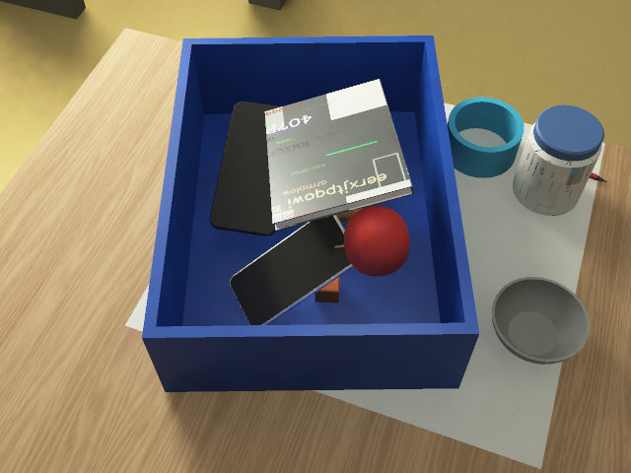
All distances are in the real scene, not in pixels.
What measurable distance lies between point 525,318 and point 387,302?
0.149 metres

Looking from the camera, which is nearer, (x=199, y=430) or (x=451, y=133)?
(x=199, y=430)

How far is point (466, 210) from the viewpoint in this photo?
886mm

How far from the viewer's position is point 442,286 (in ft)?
2.566

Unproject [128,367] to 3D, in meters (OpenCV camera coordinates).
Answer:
(-0.195, 0.136, 0.772)

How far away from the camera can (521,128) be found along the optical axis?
0.897 metres

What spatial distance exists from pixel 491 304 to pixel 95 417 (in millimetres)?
433

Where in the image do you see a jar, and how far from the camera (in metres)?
(558, 160), 0.802 metres

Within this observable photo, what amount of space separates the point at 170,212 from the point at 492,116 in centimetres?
44.0

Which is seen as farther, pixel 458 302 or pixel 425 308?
pixel 425 308

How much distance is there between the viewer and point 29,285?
0.830 metres

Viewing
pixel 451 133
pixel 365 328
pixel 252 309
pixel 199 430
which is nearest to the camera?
pixel 365 328

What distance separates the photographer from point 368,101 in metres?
0.819

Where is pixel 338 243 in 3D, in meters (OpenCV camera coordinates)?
(0.024, 0.008, 0.764)

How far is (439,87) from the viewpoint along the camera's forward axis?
83.6cm

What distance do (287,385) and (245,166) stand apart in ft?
0.855

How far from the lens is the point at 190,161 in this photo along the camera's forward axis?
0.863 m

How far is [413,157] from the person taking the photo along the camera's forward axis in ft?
3.054
